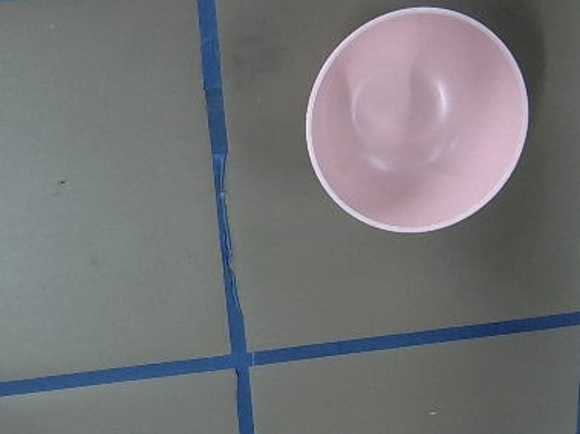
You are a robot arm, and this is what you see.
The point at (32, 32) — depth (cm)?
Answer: 38.6cm
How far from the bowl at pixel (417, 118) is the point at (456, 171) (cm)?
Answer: 4.0cm
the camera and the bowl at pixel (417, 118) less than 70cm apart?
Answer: yes
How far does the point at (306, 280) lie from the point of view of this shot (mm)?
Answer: 449mm
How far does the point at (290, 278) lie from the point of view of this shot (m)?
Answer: 0.447m
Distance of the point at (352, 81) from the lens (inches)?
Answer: 16.1in
